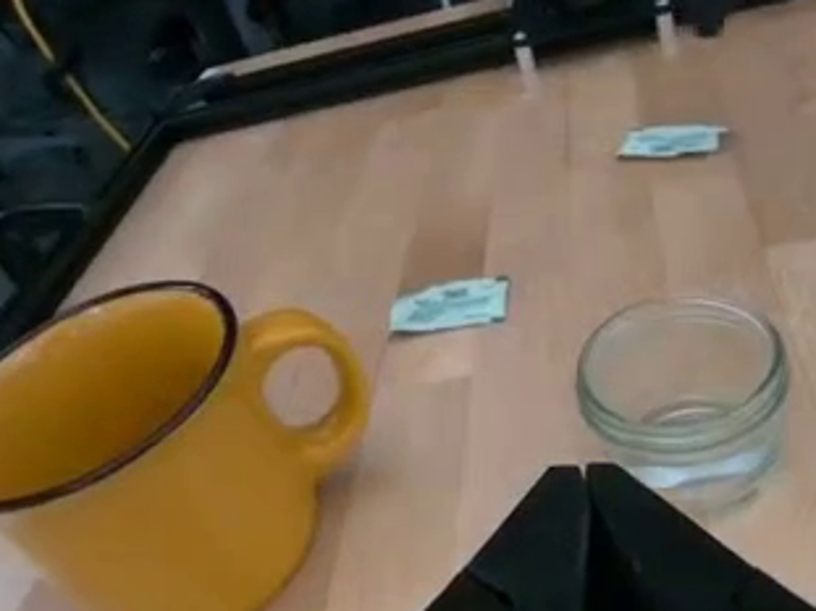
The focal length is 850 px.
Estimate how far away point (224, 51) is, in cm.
219.8
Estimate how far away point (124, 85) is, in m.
2.25
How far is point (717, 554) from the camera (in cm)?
7.9
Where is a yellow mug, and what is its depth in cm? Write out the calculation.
Pixel: (53, 441)
Edges: (30, 333), (309, 547)
Size in pixels = √((309 - 30)² + (547 - 333)²) = 352 px
Actual size ≈ 13.5 cm
Depth = focal length · actual size / size in pixels = 850 · 13.5 / 352 = 32.6 cm
